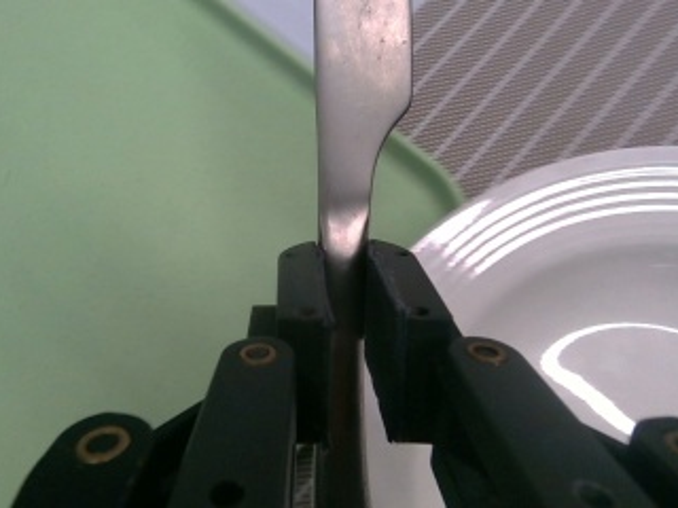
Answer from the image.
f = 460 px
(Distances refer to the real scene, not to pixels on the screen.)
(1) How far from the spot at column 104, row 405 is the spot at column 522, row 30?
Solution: 9.3 in
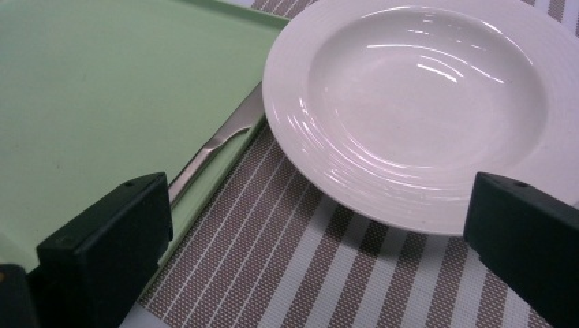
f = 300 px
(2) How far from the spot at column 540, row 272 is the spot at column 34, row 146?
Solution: 12.4 in
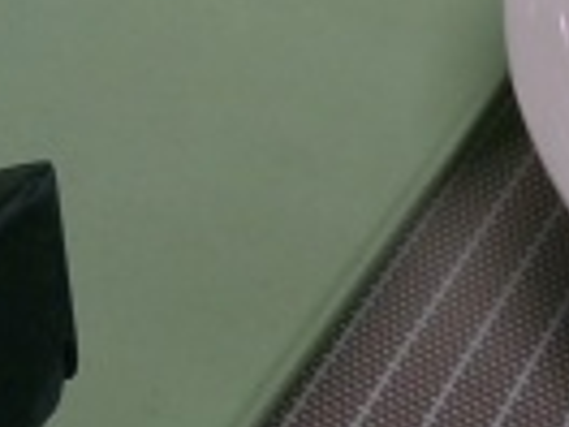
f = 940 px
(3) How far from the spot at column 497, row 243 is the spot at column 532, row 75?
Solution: 1.6 in
